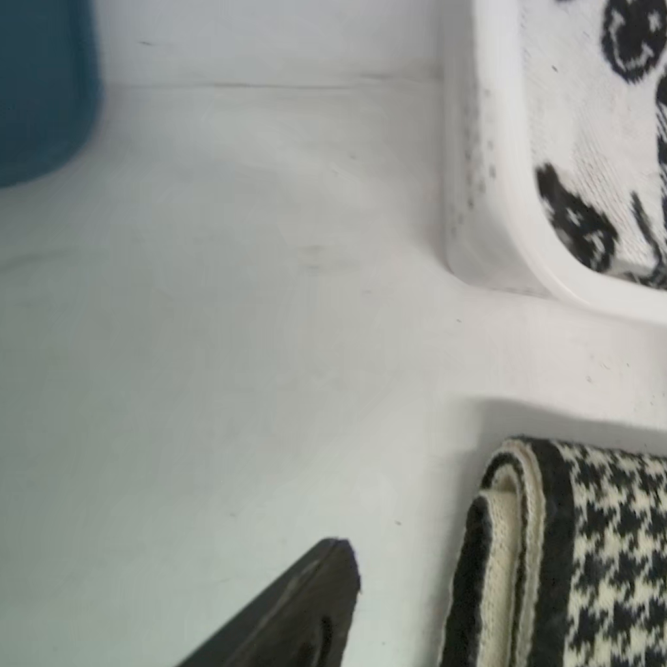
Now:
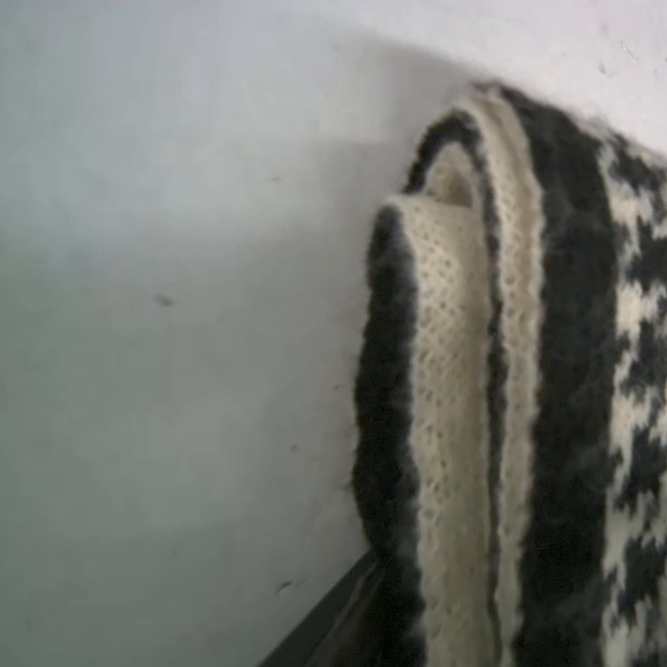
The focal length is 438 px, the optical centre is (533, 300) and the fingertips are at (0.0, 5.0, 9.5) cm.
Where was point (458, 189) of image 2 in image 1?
[509, 482]
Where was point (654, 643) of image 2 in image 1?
out of view
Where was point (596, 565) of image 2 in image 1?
out of view
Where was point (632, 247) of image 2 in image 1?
[583, 517]
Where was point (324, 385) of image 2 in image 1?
[440, 573]
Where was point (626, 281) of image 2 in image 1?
[579, 535]
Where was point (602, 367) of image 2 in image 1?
[565, 578]
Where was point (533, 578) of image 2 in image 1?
out of view
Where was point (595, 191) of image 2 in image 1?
[567, 495]
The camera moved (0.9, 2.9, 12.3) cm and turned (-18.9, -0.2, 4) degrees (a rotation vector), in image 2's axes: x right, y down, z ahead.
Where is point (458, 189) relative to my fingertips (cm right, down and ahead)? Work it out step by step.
Same point in image 1: (509, 482)
Lens distortion: small, but non-square pixels can throw off triangulation
Depth ≈ 7.7 cm
Right of the camera = (x - centre x) × depth / focal length = (458 - 533) × 7.7 / 438 = -1.3 cm
Down from the camera = (y - centre y) × depth / focal length = (189 - 300) × 7.7 / 438 = -2.0 cm
Offset = (right, down, depth) - fingertips = (-1.3, -2.0, 7.7) - (0.0, 5.0, 9.5) = (-1.3, -7.0, -1.8) cm
Between the fingers? no
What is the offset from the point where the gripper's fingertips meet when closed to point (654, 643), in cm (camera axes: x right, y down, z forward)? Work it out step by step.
Same point in image 1: out of view, so can't triangulate
Depth ≈ 8.8 cm
Right of the camera ≈ 2.4 cm
Down from the camera ≈ 6.5 cm
Offset = (right, down, depth) - fingertips = (2.4, 6.5, 8.8) - (0.0, 5.0, 9.5) = (2.4, 1.5, -0.7) cm
Between the fingers? maybe
